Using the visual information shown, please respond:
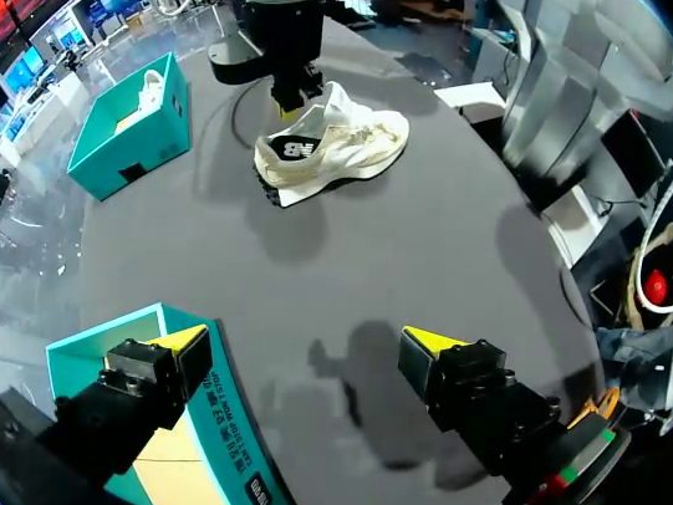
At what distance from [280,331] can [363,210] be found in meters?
0.230

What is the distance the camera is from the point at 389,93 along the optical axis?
1.767ft

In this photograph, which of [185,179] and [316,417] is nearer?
[316,417]

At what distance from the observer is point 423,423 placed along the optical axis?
30.5 cm

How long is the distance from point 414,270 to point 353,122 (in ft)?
0.794

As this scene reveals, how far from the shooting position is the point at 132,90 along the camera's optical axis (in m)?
0.516

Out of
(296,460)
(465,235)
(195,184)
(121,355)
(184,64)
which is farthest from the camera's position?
(184,64)

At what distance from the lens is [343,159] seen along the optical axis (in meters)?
0.393

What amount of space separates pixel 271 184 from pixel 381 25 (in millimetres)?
3250

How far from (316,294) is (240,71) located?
303 millimetres

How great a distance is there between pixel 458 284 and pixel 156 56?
4.421 meters

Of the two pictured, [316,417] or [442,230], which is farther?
[442,230]

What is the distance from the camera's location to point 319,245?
408mm

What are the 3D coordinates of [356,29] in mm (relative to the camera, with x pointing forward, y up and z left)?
(2199, 2527, -286)

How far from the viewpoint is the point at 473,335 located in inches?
13.62

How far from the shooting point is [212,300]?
379 mm

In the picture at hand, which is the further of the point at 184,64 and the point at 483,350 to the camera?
the point at 184,64

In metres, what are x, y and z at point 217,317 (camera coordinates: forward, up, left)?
(0.370, -0.103, 0.182)

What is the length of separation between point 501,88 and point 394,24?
8.133ft

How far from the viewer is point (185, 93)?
1.865 feet

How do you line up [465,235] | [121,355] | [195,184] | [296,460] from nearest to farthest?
[121,355]
[296,460]
[465,235]
[195,184]

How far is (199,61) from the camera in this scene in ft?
2.259

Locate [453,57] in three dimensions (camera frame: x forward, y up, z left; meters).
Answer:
(1.941, 1.940, -1.245)
